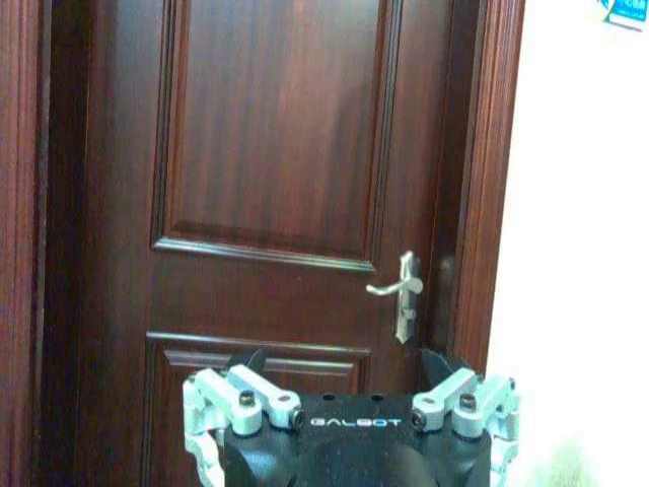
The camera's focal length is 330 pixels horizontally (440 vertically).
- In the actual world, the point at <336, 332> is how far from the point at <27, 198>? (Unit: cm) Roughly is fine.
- About 52 centimeters apart.
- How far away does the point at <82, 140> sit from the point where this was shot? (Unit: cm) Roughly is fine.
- That's 56 centimeters.
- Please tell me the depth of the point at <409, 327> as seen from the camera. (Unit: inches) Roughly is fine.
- It's roughly 27 inches from the lens.
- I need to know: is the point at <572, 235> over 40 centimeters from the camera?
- yes
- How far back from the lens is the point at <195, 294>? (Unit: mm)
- It's about 617 millimeters away.
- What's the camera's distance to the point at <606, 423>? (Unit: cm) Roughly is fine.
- Roughly 68 centimeters from the viewpoint.
